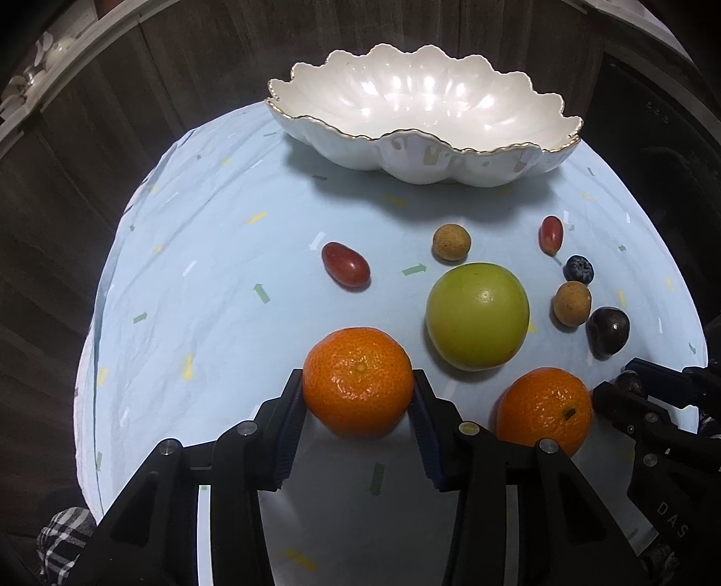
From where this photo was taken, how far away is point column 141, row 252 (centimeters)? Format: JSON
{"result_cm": 18.7}
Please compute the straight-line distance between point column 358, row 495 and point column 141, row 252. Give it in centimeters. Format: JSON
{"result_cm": 24.7}
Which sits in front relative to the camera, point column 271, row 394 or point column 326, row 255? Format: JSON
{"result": "point column 271, row 394"}
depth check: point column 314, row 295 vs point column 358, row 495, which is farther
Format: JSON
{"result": "point column 314, row 295"}
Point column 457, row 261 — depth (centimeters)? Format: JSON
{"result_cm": 16.0}
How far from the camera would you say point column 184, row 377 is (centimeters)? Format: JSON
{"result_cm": 13.6}
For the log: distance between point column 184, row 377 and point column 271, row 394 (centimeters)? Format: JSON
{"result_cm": 5.8}
